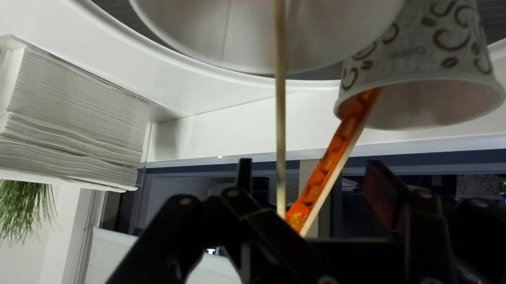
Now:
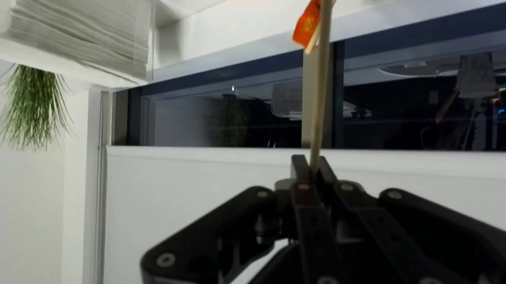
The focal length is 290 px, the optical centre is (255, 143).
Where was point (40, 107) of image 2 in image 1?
[26, 197]
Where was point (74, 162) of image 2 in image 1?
[57, 242]
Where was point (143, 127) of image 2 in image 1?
[135, 209]
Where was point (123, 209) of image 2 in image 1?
out of view
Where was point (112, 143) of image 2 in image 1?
[100, 225]
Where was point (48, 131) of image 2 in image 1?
[30, 222]
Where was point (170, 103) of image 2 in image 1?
[167, 180]
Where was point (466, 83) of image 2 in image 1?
[470, 191]
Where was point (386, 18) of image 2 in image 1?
[384, 149]
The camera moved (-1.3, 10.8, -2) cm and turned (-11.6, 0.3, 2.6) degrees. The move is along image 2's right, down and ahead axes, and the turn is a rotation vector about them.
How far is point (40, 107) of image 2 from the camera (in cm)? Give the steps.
In image 1: (26, 197)
Lens distortion: small
With the camera's turn undone = (26, 197) rotated by (11.6, -0.3, -2.6) degrees = (30, 148)
Parallax in y = 148 - 107 = 41 px
Pixels from centre = 148 - 143 = 5 px
Depth = (focal length * move down - pixels from centre * move ahead) / parallax = (290 * 10.8 - 5 * (-2)) / 41 = (3132 - (-10)) / 41 = 3142 / 41 = 76.6 cm
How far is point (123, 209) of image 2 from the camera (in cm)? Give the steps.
In image 1: out of view, so can't triangulate
Depth by eye ~ 105.7 cm
